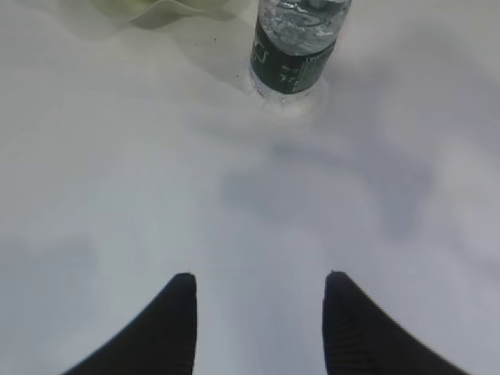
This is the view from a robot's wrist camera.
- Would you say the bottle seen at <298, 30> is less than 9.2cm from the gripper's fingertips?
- No.
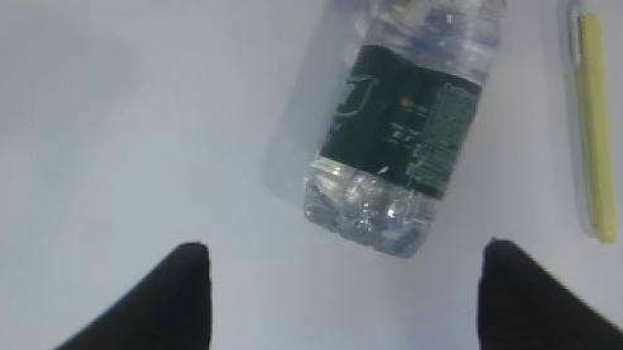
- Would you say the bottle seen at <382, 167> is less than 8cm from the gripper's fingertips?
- No.
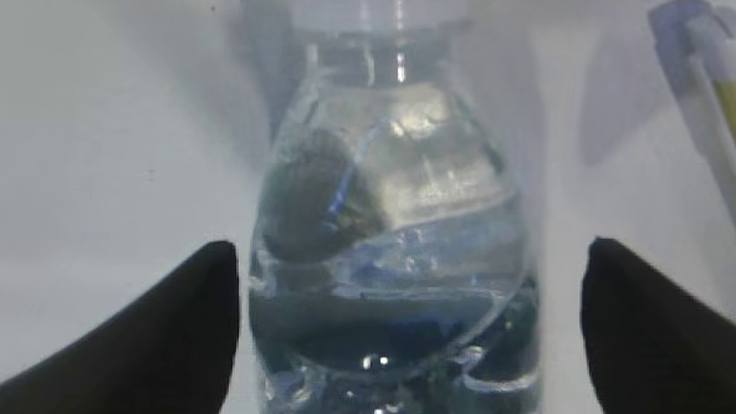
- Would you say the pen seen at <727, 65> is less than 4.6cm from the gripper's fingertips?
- No.
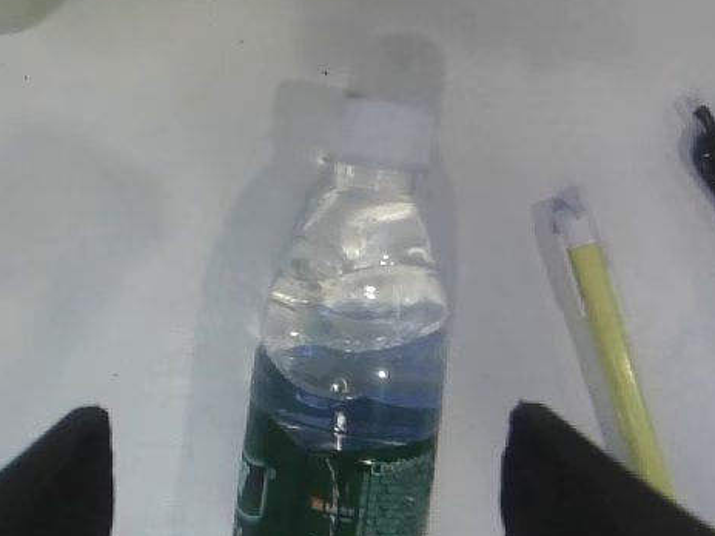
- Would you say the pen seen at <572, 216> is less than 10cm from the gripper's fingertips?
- No.
